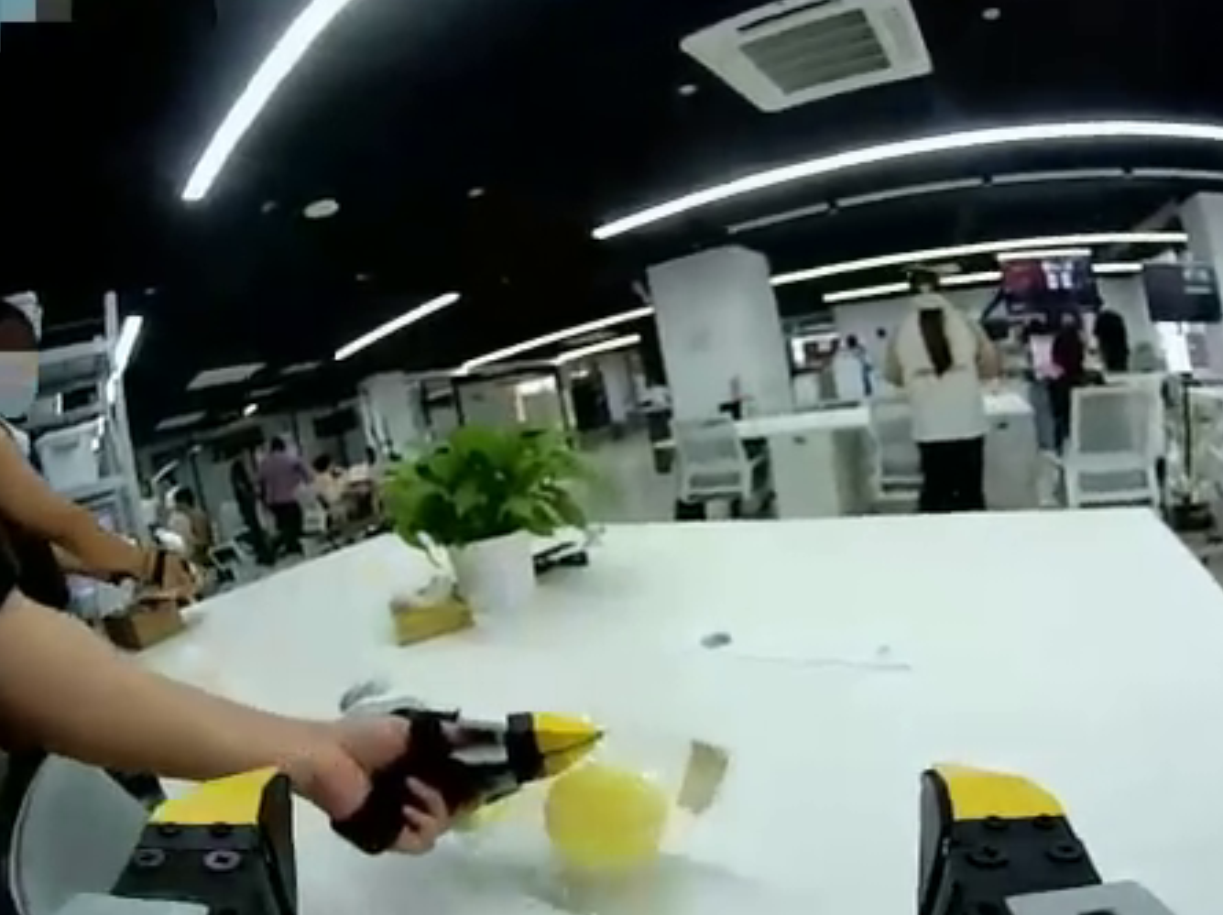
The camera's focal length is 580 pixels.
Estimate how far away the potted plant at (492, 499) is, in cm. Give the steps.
Physical size ~ 27.4 cm
Endpoints: (445, 548), (556, 433)
Size in pixels = sqrt((556 - 445)**2 + (548 - 433)**2) = 160 px
Distance from the camera = focal length * physical size / size in pixels = 580 * 27.4 / 160 = 99.3 cm
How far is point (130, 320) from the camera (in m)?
3.044
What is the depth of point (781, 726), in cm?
49.4
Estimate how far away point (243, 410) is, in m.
5.079
